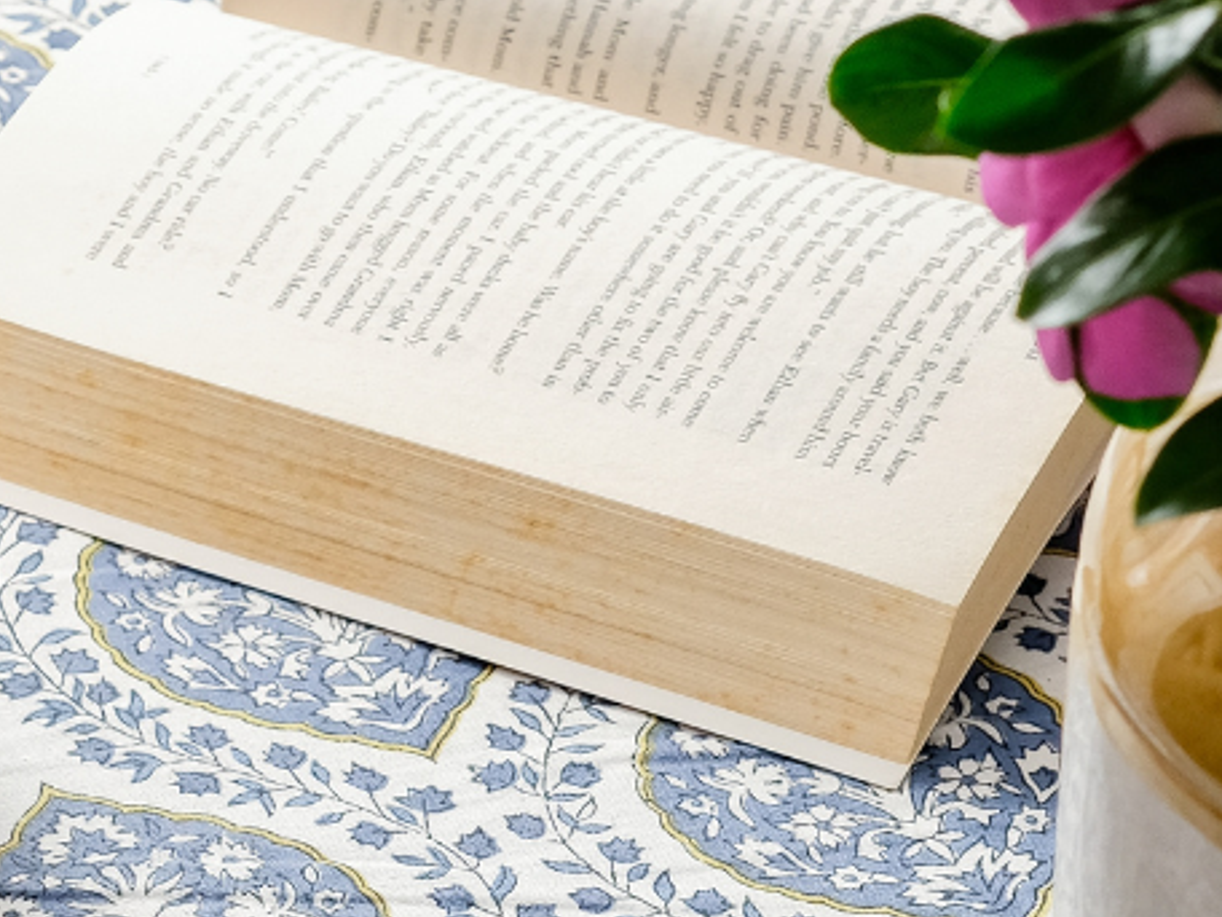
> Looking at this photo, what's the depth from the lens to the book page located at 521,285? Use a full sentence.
From where the picture was taken, the book page located at 521,285 is about 30.0 inches away.
